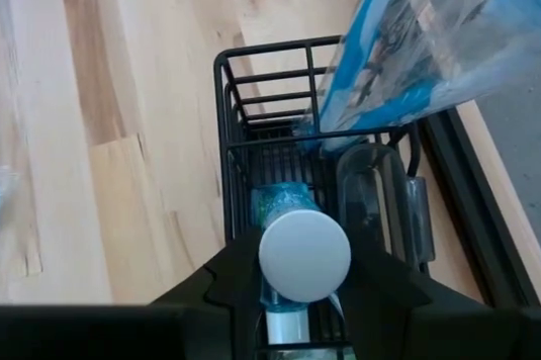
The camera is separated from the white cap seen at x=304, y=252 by 8.0cm.
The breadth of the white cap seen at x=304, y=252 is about 2.2cm.
